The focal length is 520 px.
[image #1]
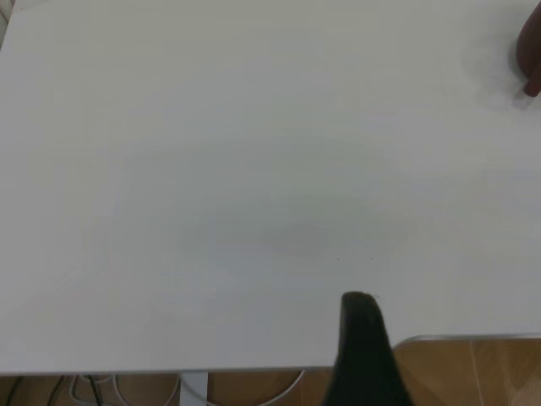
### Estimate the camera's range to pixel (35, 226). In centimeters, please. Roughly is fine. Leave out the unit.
50

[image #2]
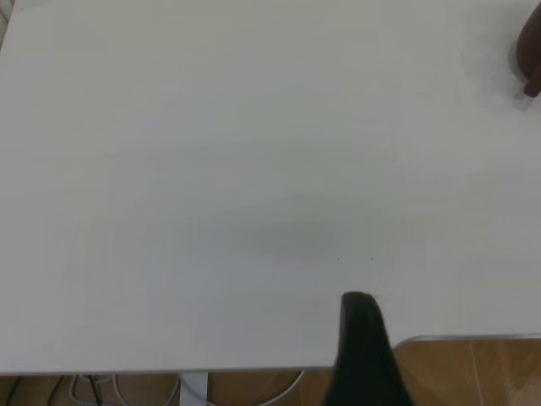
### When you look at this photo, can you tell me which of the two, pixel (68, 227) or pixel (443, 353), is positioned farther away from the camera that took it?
pixel (443, 353)

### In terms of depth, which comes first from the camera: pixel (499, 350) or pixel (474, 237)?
pixel (474, 237)

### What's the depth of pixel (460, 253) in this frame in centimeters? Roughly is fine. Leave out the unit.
49

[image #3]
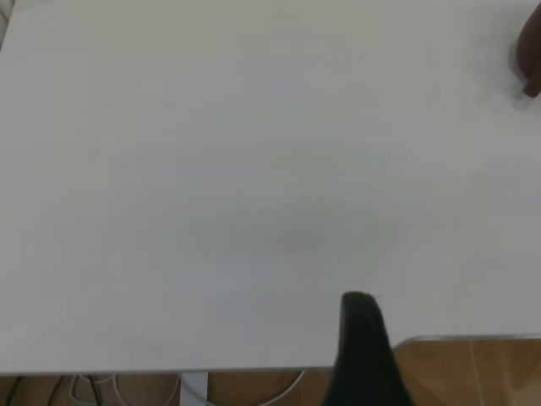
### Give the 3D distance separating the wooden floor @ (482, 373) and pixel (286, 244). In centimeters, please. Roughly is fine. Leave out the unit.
86

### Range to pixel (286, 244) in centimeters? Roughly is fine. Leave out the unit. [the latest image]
49

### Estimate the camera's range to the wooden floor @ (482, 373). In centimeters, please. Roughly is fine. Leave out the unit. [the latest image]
115

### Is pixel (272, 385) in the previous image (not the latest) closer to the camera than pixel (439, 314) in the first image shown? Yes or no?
No.

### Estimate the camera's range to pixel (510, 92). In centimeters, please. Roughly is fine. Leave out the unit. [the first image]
56

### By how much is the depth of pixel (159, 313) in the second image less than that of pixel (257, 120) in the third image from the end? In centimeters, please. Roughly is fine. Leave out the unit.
9

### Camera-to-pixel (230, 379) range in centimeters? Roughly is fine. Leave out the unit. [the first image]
119

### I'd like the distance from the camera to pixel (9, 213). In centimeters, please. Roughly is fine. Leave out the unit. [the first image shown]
51

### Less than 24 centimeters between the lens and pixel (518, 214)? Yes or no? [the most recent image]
No.

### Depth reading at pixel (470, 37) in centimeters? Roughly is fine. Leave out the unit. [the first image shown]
60

